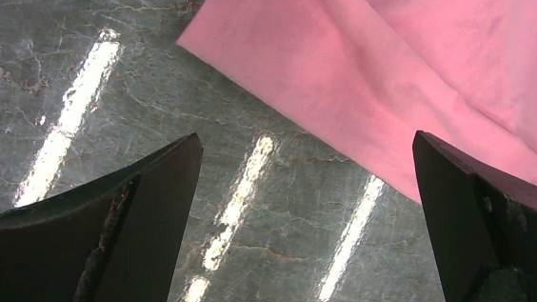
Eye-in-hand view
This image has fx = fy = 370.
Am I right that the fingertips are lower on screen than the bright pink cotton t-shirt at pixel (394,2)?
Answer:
Yes
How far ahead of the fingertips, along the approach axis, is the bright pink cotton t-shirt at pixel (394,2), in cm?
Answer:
About 13.9 centimetres
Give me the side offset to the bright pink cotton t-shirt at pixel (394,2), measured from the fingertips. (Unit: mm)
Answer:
62 millimetres right
